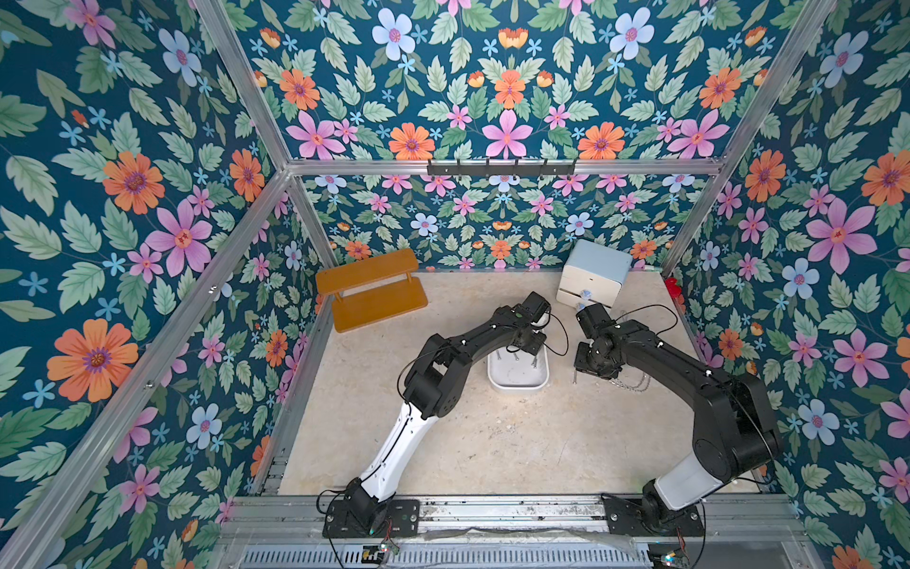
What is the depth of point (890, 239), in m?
0.579
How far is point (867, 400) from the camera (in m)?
0.617
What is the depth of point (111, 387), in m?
0.531
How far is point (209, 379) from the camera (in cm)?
72.5
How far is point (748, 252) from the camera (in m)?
0.889
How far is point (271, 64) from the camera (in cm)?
77.5
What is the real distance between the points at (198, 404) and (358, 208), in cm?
63.9
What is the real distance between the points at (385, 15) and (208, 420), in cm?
90.9
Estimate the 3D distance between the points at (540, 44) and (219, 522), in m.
1.230
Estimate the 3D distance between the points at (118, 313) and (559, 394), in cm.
90.2
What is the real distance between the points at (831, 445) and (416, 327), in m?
1.003
